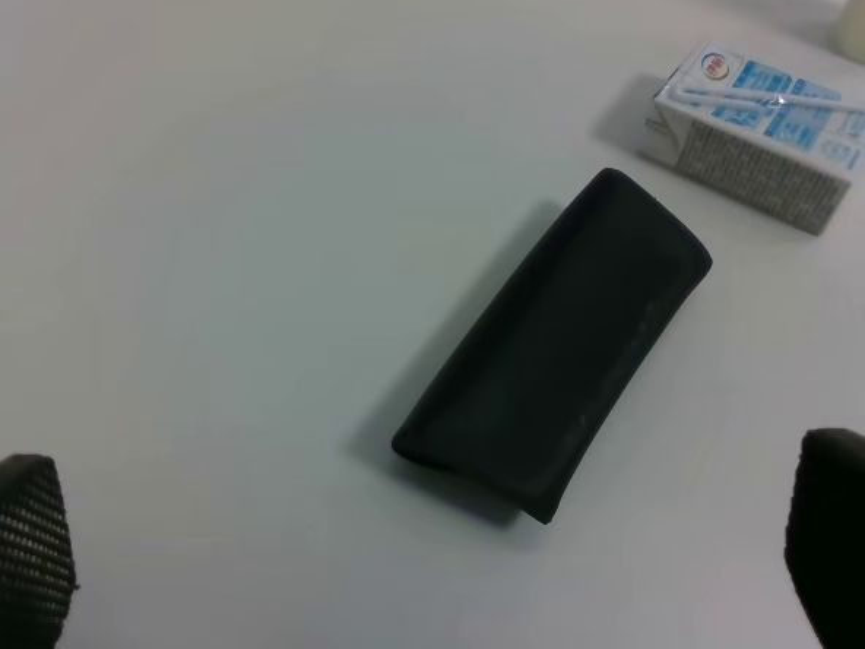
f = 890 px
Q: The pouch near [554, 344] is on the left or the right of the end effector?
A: right
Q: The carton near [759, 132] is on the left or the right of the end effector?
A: right
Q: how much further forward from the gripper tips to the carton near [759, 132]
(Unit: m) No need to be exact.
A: 0.35
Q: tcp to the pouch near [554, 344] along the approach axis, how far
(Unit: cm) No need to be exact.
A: 25
